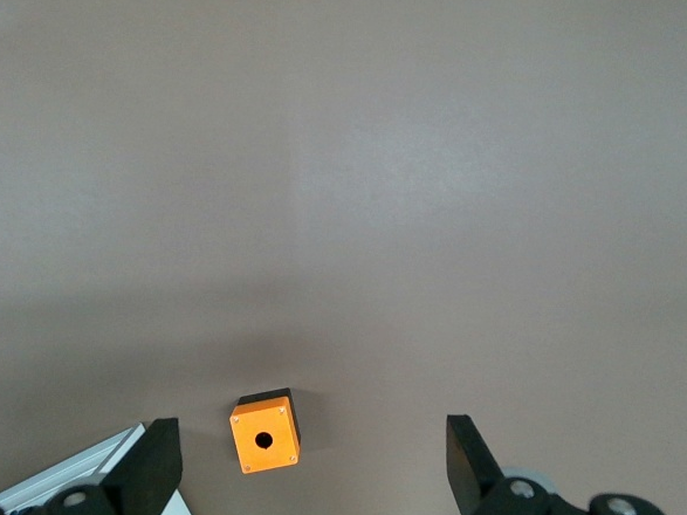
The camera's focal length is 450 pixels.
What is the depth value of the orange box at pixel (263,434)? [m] 0.57 m
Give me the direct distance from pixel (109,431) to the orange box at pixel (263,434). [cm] 23 cm
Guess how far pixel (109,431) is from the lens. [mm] 621 mm
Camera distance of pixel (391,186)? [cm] 59 cm
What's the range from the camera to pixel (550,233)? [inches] 24 in
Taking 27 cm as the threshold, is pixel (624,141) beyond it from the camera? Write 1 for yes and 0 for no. 1
